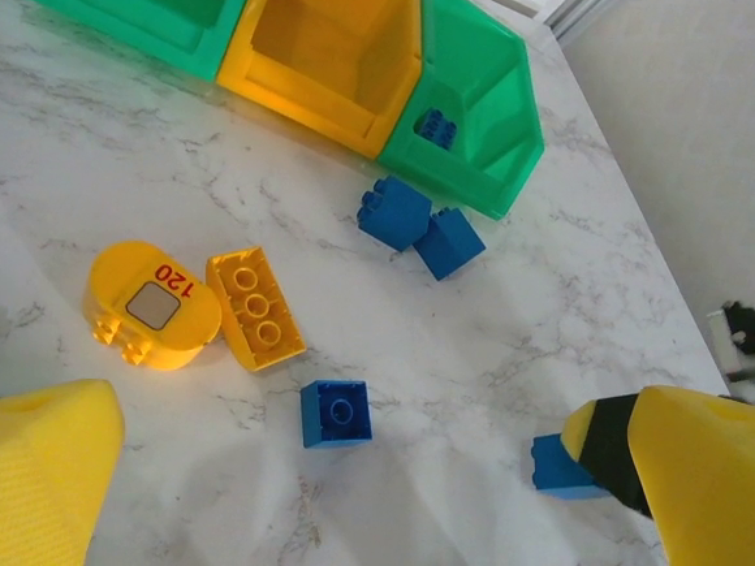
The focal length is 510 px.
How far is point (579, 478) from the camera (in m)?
0.32
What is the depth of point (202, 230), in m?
0.30
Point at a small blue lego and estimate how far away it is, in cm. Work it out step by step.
Location: (333, 406)
Edges: (302, 415), (369, 410)
Size in the image = sqrt((369 - 302)^2 + (415 - 410)^2) = 67 px
True size ≈ 3.5 cm
Distance from the camera = focal length * true size / size in the image = 510 * 3.5 / 67 = 26.6 cm
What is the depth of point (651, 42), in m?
0.69
